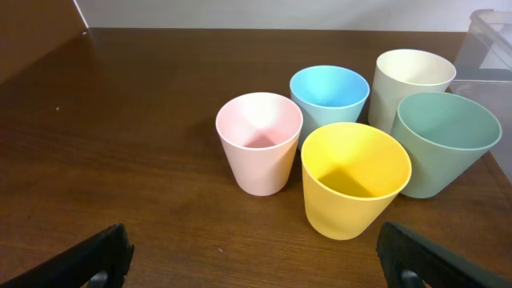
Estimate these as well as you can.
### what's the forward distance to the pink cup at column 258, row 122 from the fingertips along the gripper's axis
18.1 centimetres.

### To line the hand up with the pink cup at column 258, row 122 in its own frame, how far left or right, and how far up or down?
Right: 0.2 centimetres, then down: 2.6 centimetres.

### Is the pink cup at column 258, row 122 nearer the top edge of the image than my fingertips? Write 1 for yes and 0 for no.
1.

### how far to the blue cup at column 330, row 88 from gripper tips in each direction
Right: 8.2 centimetres, then up: 0.0 centimetres, then forward: 22.1 centimetres.

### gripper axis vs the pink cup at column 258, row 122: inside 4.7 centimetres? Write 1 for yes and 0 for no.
1

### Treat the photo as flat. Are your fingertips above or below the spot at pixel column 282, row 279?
Above.

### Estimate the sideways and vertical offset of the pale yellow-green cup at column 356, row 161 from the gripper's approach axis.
Right: 8.9 centimetres, then down: 4.3 centimetres.

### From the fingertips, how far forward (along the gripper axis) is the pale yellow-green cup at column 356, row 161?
13.1 centimetres.

